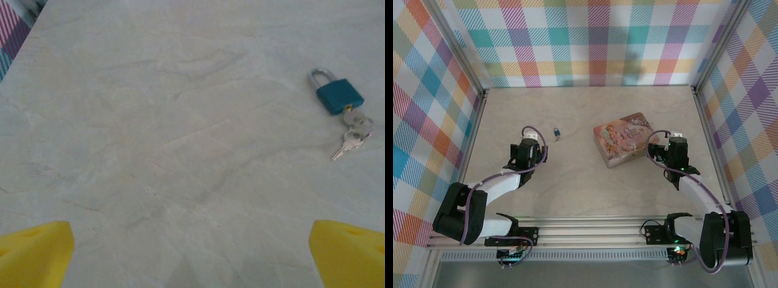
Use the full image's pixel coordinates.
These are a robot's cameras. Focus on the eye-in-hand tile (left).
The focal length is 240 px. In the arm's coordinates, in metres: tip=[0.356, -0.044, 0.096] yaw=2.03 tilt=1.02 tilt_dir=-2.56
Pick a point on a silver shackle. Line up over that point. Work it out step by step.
Silver shackle: at (333, 75)
Where the gripper would land: (214, 257)
Error right in the picture ≈ 0.114 m
Error up in the picture ≈ 0.139 m
Picture right, in the arm's axes = (cos(yaw), sin(yaw)) = (cos(2.03), sin(2.03)) = (-0.443, 0.896)
Picture up, in the arm's axes = (-sin(yaw), cos(yaw)) = (-0.896, -0.443)
Move = error right × picture right + error up × picture up = 0.114 × (-0.443, 0.896) + 0.139 × (-0.896, -0.443) = (-0.175, 0.041) m
New position = tip + move = (0.356, -0.044) + (-0.175, 0.041) = (0.181, -0.003) m
Distance to move = √((-0.175)² + 0.041²) = 0.180 m
Lined up before moving (within 0.02 m)? 0.180 ≥ 0.02, so no
